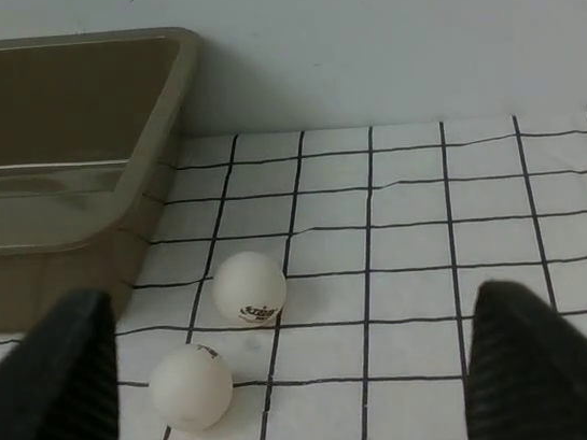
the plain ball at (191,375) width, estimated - 3.9 cm
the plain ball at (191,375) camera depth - 46.8 cm
